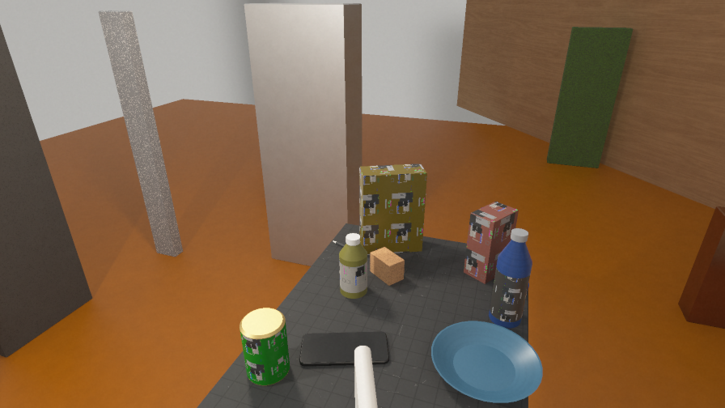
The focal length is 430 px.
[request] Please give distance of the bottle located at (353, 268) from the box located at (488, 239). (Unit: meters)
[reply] 0.301
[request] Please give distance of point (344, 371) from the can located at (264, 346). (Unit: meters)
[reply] 0.156
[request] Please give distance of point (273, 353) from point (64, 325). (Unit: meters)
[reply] 1.798
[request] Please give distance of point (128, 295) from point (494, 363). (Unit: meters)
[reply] 2.007
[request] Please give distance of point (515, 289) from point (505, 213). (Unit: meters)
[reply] 0.201
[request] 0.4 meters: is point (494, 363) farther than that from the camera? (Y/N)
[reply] Y
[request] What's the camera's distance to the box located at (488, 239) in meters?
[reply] 0.936
